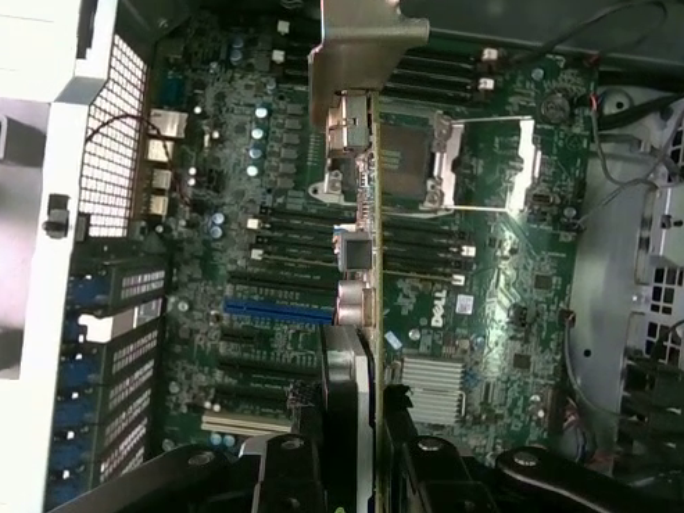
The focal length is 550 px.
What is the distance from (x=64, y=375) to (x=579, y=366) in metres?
0.346

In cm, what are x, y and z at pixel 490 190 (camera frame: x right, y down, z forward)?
(10.5, -4.7, 39.0)

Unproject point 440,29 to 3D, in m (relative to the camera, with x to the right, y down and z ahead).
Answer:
(0.068, -0.157, 0.376)

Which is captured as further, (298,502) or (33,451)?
(33,451)

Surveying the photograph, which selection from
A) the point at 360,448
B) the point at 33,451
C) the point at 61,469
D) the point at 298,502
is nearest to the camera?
the point at 298,502

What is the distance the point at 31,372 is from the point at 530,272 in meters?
0.317

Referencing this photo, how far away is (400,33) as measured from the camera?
4.94 inches

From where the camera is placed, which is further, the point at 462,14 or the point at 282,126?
the point at 282,126

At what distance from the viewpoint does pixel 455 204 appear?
386mm

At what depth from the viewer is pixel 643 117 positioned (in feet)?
1.353

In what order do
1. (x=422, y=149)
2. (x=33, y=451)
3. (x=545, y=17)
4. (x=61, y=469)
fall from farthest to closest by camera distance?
(x=422, y=149), (x=545, y=17), (x=61, y=469), (x=33, y=451)

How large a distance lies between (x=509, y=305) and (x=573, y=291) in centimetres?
5.4

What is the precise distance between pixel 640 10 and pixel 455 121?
0.403 feet

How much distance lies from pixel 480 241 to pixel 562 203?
2.56 inches

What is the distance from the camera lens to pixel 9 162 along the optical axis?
0.362m

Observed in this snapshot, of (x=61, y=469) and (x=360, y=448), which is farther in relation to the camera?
(x=61, y=469)

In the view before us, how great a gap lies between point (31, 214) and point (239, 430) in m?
0.220

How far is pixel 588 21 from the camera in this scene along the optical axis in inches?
12.56

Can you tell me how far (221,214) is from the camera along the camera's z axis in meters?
0.378

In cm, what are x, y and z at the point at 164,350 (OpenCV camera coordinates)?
(-12.6, 6.6, 38.5)

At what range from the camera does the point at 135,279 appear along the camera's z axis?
1.016 ft

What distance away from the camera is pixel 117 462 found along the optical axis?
1.040 ft

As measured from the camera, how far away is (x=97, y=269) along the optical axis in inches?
10.71
